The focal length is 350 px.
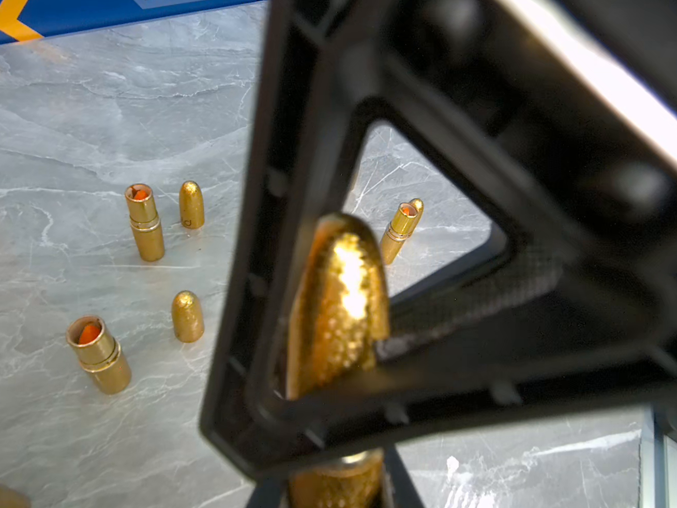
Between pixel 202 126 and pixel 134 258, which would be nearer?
pixel 134 258

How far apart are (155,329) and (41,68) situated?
33.5 cm

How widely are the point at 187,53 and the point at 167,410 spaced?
1.429 ft

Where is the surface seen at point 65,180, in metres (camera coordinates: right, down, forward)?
(-0.231, -0.058, 0.291)

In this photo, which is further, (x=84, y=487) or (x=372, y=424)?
(x=84, y=487)

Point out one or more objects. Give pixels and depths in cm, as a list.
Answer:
- table stand open gold lipsticks (99, 353): 17.5 cm

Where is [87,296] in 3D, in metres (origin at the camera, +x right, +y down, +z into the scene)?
(-0.173, 0.027, 0.239)

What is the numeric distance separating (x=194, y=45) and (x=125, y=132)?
210mm

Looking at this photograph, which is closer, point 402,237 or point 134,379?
point 134,379

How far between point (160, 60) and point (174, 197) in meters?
0.24

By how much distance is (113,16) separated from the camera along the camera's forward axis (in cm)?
48.5

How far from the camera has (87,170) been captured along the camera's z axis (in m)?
0.30

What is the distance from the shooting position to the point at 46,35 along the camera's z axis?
0.44 metres

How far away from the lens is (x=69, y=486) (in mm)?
181

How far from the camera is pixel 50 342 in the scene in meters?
0.22

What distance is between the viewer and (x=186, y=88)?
1.351 ft

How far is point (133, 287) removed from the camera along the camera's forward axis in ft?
0.82

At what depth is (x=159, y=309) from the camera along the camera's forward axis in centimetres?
24.6
